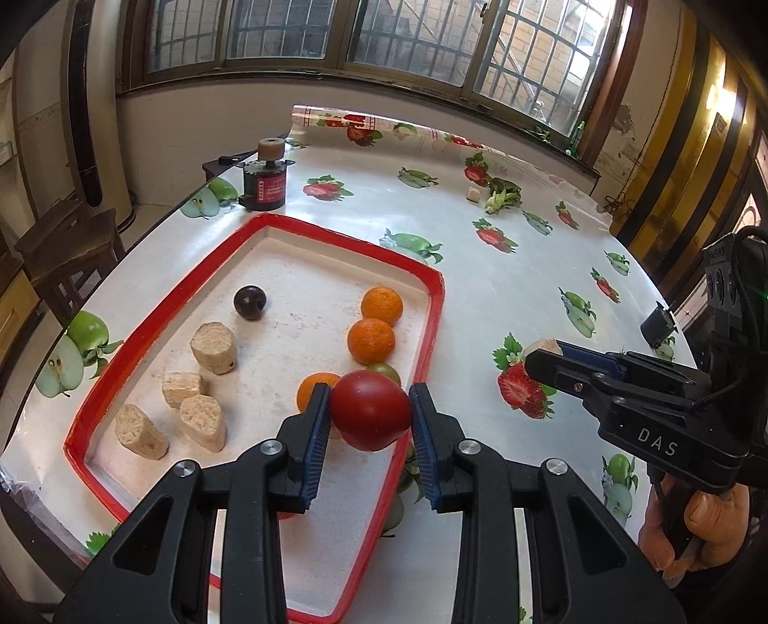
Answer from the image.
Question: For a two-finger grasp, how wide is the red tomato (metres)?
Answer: 0.030 meters

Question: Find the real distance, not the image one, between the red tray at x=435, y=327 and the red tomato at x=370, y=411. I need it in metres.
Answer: Just about 0.146 meters.

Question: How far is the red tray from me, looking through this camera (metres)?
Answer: 0.237 meters from the camera.

